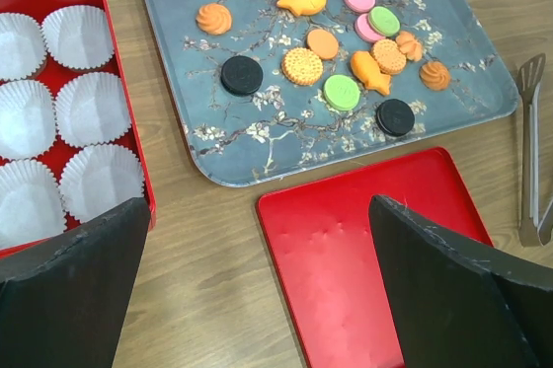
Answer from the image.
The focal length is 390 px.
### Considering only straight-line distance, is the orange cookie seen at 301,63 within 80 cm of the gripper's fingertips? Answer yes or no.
yes

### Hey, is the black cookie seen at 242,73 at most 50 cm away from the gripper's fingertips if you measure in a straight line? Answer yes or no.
yes

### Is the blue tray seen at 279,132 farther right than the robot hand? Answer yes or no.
yes

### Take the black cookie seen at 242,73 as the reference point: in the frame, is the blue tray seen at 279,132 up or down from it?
down

